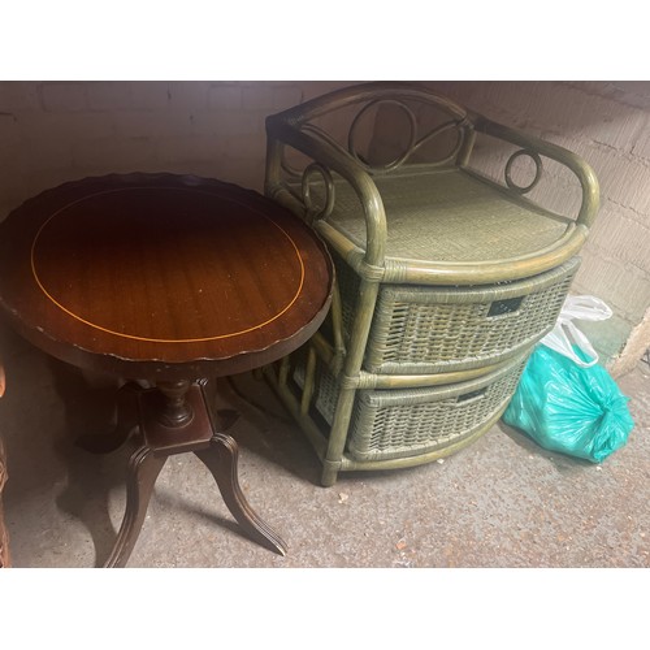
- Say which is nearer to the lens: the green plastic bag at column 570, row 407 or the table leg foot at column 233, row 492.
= table leg foot
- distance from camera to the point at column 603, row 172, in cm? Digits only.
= 170
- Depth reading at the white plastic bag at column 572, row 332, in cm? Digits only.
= 176
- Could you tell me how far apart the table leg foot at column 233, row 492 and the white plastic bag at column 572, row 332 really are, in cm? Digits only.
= 82
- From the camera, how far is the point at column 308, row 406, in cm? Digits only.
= 162
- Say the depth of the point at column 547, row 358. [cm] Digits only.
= 175
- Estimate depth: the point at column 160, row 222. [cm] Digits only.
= 130
